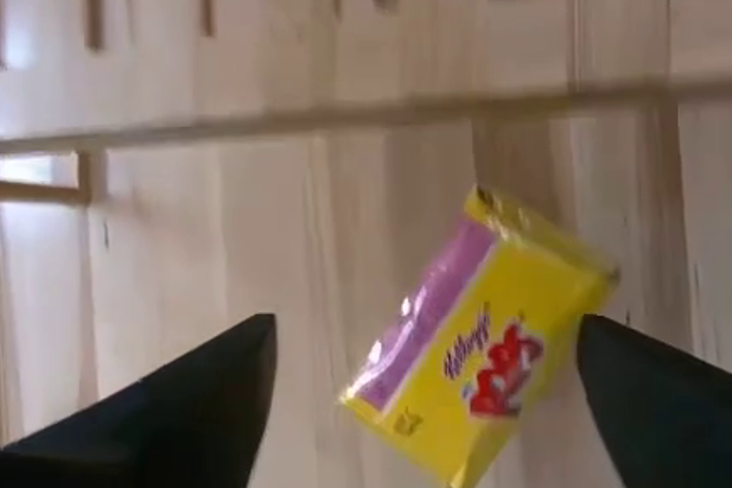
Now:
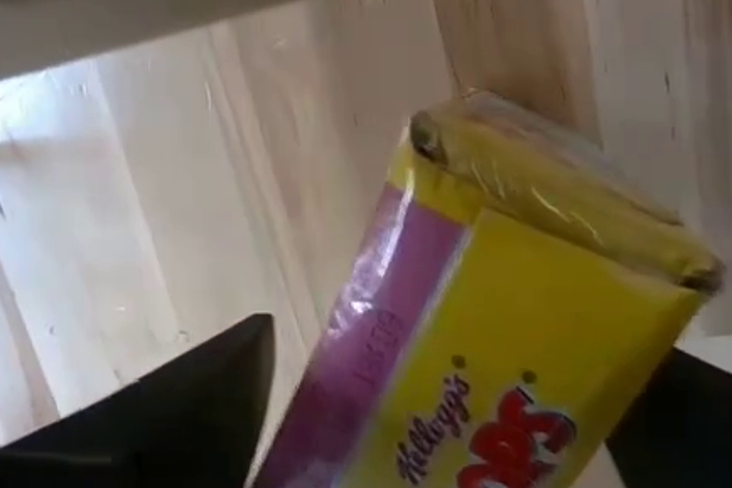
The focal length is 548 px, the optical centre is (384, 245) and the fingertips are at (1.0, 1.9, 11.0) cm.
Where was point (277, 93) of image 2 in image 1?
[351, 191]
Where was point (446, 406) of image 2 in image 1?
[477, 330]
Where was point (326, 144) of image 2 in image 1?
[377, 229]
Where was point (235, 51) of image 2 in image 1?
[325, 160]
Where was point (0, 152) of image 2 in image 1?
[123, 202]
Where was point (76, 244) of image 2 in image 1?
[162, 279]
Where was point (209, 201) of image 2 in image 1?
[280, 259]
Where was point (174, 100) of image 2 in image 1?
[273, 185]
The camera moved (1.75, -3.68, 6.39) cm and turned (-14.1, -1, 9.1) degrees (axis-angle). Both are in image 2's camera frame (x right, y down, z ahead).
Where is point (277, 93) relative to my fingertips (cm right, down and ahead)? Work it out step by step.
In image 1: (351, 191)
Lens distortion: small
Without the rotation = (351, 191) rotated by (14.1, 1, -9.1) degrees = (339, 55)
Disparity in x = 339 − 277 = 62 px
Pixels from centre = 339 − 384 = -45 px
Depth = (focal length × move right − pixels from centre × move ahead) ÷ disparity = (548 × 1.75 − (-45) × 6.39) ÷ 62 = (959 − (-287.55)) ÷ 62 = 1246.55 ÷ 62 = 20.1 cm
Right of the camera = (x − centre x) × depth ÷ focal length = (277 − 384) × 20.1 ÷ 548 = -3.9 cm
Down from the camera = (y − centre y) × depth ÷ focal length = (93 − 245) × 20.1 ÷ 548 = -5.6 cm
From the fingertips = (right, down, depth) − fingertips = (-3.9, -5.6, 20.1) − (1.0, 1.9, 11.0) = (-4.9, -7.5, 9.1) cm
If I closed now, would that point be between the fingertips? no
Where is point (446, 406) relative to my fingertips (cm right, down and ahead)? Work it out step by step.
In image 1: (477, 330)
Lens distortion: small
Without the rotation = (477, 330) rotated by (14.1, 1, -9.1) degrees = (488, 178)
Disparity in y = 178 − 406 = -228 px
Pixels from centre = 178 − 245 = -67 px
Depth = (focal length × move down − pixels from centre × move ahead) ÷ disparity = (548 × (-3.68) − (-67) × 6.39) ÷ (-228) = (-2016.64 − (-428.13)) ÷ (-228) = -1588.51 ÷ (-228) = 7.0 cm
Right of the camera = (x − centre x) × depth ÷ focal length = (446 − 384) × 7.0 ÷ 548 = 0.8 cm
Down from the camera = (y − centre y) × depth ÷ focal length = (406 − 245) × 7.0 ÷ 548 = 2.1 cm
From the fingertips = (right, down, depth) − fingertips = (0.8, 2.1, 7.0) − (1.0, 1.9, 11.0) = (-0.2, 0.2, -4.0) cm
If I closed now, would that point be between the fingertips? maybe
